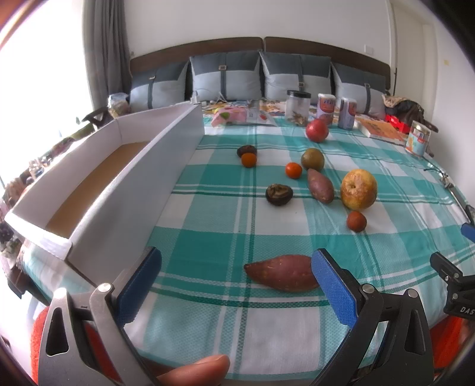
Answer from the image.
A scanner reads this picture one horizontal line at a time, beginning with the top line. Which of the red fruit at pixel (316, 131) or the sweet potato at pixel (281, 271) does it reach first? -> the red fruit
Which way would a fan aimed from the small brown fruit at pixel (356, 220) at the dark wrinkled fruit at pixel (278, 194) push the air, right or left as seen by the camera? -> left
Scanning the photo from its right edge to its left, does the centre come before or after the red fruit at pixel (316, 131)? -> after
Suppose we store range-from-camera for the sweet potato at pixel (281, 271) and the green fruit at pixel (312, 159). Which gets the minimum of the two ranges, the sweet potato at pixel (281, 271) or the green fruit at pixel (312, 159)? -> the sweet potato
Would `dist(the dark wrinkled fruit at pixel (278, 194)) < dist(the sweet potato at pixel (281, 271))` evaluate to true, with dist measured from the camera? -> no
